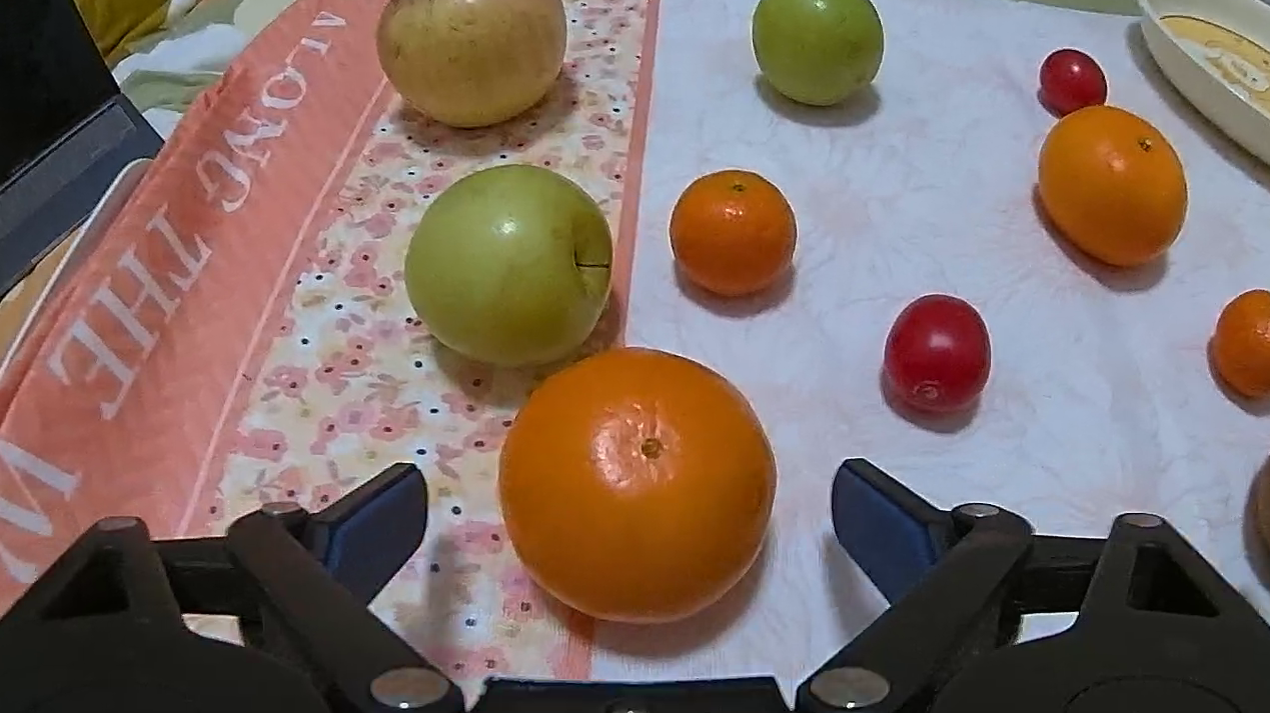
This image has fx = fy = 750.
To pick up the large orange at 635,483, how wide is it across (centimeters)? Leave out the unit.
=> 5.6
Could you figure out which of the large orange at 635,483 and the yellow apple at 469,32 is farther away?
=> yellow apple
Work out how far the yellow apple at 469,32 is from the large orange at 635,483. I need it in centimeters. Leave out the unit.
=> 17.3
